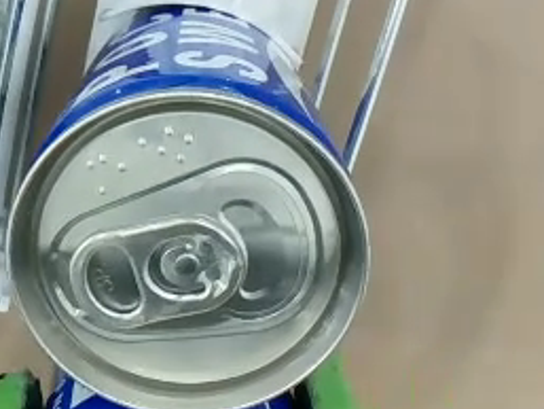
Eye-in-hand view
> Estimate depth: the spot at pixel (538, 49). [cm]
24.6
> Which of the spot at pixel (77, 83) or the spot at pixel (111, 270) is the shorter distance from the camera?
spot at pixel (111, 270)
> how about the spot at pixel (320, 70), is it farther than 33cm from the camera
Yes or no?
no
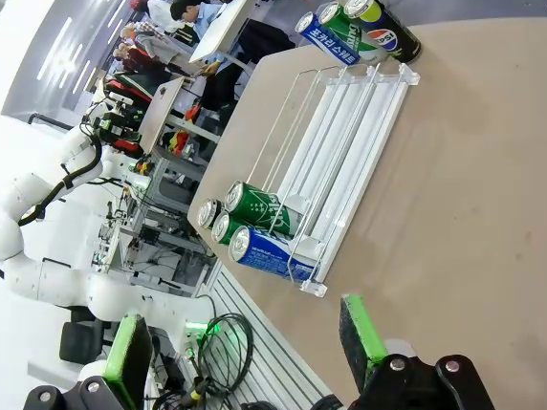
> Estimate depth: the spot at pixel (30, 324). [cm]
262.2
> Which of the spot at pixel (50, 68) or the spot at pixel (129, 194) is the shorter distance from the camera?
spot at pixel (129, 194)
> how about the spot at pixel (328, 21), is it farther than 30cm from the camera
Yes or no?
yes
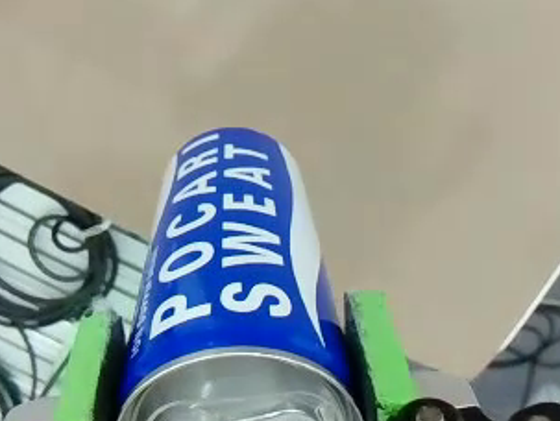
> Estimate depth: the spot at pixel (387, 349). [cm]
12.2
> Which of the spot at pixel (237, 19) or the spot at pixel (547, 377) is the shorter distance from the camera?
spot at pixel (237, 19)
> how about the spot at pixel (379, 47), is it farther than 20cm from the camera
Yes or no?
yes
